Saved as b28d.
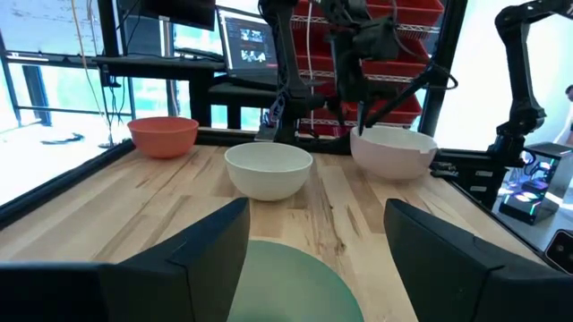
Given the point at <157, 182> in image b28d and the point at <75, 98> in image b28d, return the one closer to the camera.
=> the point at <157, 182> in image b28d
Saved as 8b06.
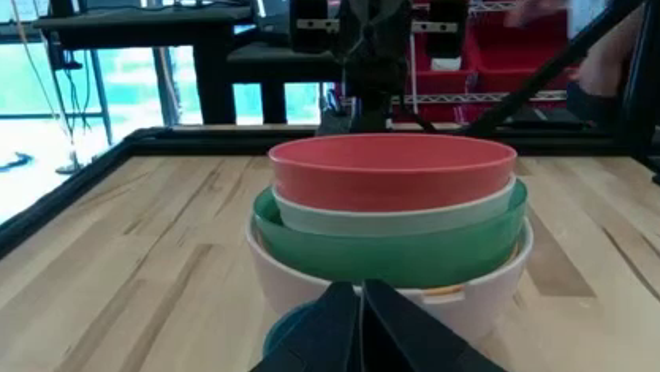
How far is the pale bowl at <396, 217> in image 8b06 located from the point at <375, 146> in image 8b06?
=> around 107mm
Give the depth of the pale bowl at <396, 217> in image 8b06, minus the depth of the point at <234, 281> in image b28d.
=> 172mm
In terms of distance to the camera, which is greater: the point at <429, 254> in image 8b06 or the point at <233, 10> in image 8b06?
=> the point at <233, 10> in image 8b06
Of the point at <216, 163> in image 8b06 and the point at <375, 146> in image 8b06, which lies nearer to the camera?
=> the point at <375, 146> in image 8b06
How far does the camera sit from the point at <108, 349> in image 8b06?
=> around 345mm
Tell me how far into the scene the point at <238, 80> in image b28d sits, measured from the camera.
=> around 1229mm
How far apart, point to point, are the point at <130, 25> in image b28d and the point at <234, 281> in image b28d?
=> around 1345mm
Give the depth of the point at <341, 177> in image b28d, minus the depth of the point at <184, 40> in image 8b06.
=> -556mm
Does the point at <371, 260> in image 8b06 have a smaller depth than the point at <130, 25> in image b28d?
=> yes
